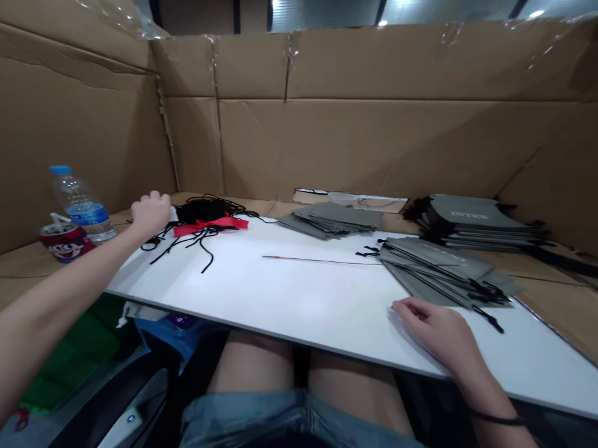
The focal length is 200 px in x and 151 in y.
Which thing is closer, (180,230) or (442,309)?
(442,309)

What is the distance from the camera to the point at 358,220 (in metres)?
0.606

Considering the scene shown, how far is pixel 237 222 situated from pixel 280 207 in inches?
9.22

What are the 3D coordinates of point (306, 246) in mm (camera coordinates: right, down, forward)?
(16, 75, 509)

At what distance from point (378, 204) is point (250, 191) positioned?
54.6 centimetres

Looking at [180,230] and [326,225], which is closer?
[180,230]

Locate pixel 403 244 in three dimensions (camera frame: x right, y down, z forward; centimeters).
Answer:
(25.5, 6.6, 53.4)

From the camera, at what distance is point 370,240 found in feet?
1.904

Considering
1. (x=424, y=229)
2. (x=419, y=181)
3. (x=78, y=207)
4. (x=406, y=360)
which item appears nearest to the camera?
(x=406, y=360)

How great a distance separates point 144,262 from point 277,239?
0.311 meters

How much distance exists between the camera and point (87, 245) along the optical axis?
34.1 centimetres

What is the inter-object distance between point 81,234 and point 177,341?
478 mm

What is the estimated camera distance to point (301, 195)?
0.802 metres

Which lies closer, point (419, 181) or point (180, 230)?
point (180, 230)

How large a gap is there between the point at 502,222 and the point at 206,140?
0.970 m

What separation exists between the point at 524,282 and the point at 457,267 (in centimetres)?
16.4

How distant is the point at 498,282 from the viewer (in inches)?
18.64

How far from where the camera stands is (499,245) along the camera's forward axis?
586mm

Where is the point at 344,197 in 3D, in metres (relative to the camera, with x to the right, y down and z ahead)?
(0.175, -0.140, 0.825)

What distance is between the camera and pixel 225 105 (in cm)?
58.9

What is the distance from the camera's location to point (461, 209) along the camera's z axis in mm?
664

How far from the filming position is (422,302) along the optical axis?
31.3cm

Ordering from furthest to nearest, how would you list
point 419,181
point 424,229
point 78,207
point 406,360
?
point 419,181, point 424,229, point 78,207, point 406,360
